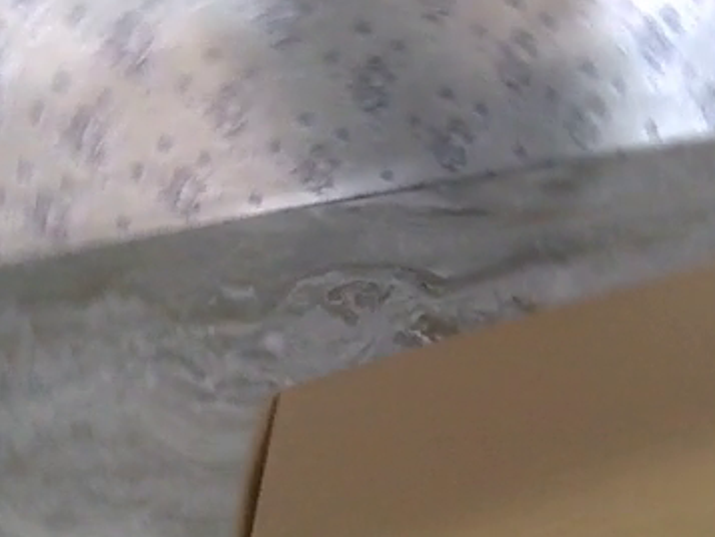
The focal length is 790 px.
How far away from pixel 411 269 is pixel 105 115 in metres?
0.269

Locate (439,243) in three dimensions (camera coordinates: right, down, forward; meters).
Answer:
(0.066, -0.019, 0.627)

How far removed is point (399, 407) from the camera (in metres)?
0.359

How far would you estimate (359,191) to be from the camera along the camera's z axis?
0.696 m

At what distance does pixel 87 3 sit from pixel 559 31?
1.159 ft

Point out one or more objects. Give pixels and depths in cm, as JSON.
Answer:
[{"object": "box", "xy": [593, 477], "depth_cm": 26.8}]

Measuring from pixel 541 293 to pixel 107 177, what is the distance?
36.8 cm

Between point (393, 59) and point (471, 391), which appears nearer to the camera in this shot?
point (471, 391)

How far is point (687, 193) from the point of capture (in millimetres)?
626

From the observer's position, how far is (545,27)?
24.49 inches

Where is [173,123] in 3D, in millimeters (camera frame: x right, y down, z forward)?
(-146, -114, 647)

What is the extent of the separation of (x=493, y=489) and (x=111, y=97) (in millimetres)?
474

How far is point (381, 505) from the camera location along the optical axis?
0.296 metres

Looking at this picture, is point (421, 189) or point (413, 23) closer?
point (413, 23)

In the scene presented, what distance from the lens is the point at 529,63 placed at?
63.8 centimetres

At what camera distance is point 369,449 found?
0.334 m

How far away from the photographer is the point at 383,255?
0.624m

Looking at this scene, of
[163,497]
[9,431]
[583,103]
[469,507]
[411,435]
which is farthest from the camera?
[583,103]
